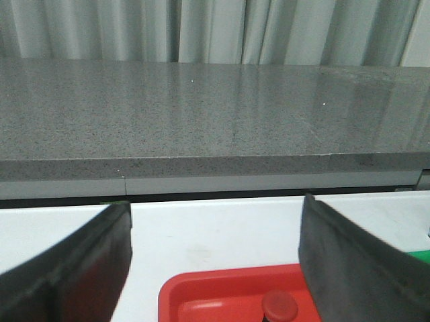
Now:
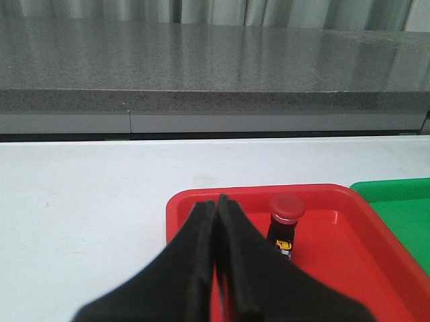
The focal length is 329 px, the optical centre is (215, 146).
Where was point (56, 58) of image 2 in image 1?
[52, 115]
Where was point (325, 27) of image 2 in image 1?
[322, 63]
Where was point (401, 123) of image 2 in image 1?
[396, 179]
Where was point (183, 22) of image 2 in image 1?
[181, 60]
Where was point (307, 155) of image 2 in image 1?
hidden
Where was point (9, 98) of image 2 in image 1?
[4, 169]
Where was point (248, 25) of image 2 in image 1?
[245, 61]
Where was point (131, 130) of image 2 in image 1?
[126, 192]
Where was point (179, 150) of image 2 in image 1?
[173, 215]
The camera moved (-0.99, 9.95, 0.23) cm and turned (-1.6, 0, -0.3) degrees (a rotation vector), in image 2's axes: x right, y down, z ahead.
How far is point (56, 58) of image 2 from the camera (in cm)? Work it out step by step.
In image 1: (52, 115)
Lens distortion: small
With the camera's turn undone = (52, 115) rotated by (1.6, 0, 0.3) degrees = (52, 105)
Disparity in y = 105 - 58 = 47 px
Pixels from centre = 105 - 146 = -41 px
Depth = (focal length * move down - pixels from centre * move ahead) / disparity = (329 * 9.95 - (-41) * 0.23) / 47 = (3273.55 - (-9.43)) / 47 = 3282.98 / 47 = 69.9 cm
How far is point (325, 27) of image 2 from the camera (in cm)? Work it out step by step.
In image 1: (322, 63)
Lens distortion: small
With the camera's turn undone = (322, 63) rotated by (1.6, 0, 0.3) degrees = (323, 54)
Disparity in y = 54 - 27 = 27 px
Pixels from centre = 54 - 146 = -92 px
Depth = (focal length * move down - pixels from centre * move ahead) / disparity = (329 * 9.95 - (-92) * 0.23) / 27 = (3273.55 - (-21.16)) / 27 = 3294.71 / 27 = 122.0 cm
